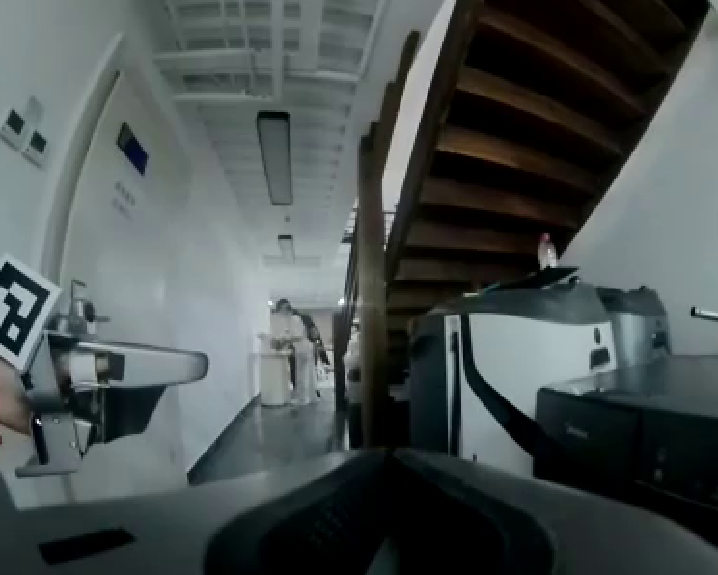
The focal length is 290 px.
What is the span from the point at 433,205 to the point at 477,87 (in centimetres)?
60.2

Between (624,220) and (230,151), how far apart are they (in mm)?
3046

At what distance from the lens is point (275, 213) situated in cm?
365.1

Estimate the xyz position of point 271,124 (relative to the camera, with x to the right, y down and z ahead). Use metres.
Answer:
(-0.568, -1.031, 1.712)

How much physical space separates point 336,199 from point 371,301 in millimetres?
1936

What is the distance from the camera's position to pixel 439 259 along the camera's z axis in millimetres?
1850

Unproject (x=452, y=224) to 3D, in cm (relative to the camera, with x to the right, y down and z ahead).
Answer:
(55.3, -38.1, 166.3)

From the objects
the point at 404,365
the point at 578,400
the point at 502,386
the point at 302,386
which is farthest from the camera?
the point at 302,386

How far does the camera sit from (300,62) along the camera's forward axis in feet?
4.42

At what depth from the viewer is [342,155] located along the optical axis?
2539 millimetres

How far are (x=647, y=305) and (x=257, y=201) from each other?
11.826 feet

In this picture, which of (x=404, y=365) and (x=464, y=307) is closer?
(x=464, y=307)

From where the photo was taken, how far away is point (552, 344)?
25.10 inches

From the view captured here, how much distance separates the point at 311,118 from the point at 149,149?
1.23 metres

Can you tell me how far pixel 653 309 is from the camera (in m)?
0.94

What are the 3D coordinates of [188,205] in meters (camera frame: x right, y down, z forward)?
(-1.194, -0.577, 1.888)

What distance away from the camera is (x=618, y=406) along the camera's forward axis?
27.0cm

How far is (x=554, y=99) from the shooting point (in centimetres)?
115.6

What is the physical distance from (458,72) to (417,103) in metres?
0.45

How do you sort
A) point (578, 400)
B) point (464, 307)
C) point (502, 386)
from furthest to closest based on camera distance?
point (464, 307), point (502, 386), point (578, 400)

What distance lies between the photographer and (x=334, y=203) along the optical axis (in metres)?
3.47

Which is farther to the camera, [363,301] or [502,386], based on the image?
[363,301]

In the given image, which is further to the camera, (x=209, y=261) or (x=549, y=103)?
(x=209, y=261)
